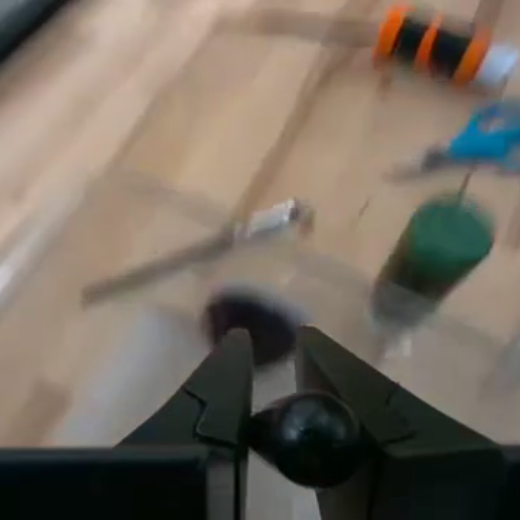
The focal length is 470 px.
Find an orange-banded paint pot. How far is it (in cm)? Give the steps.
Location: (449, 49)
Edges: (379, 32), (517, 64)
Apparent span = sqrt((517 - 379)**2 + (64 - 32)**2) = 142 px
True span ~ 10.1 cm
Distance from the camera = focal length * true span / apparent span = 470 * 10.1 / 142 = 33.4 cm
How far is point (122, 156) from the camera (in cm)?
33.6
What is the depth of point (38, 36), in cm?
39.1
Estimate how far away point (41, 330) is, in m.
0.280
